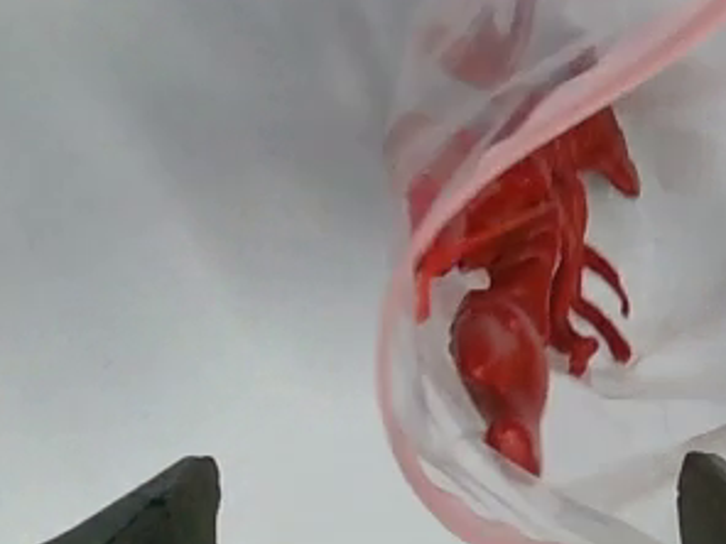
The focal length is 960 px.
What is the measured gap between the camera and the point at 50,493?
1.229 feet

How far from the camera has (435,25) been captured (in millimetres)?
424

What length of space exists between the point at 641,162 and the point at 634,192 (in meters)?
0.02

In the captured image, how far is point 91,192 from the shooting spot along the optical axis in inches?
14.84

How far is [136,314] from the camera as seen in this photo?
38.4 centimetres

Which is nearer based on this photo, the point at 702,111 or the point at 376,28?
the point at 376,28

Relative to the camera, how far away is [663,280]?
47.7cm

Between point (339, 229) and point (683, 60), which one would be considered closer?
point (339, 229)

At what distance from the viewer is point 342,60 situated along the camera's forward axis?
411 millimetres

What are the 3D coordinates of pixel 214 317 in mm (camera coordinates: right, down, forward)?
(-59, 18, 395)

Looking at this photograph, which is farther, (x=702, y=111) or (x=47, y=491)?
(x=702, y=111)

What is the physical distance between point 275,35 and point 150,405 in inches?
6.15

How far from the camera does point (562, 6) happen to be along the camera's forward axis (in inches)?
17.31

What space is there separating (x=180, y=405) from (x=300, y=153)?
0.374 ft

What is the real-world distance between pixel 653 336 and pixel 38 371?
0.950 feet

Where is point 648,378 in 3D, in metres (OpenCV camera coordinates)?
(0.146, 0.053, 0.478)

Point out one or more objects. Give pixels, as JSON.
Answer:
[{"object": "crayfish", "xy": [523, 273]}]

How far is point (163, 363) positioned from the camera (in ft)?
1.27
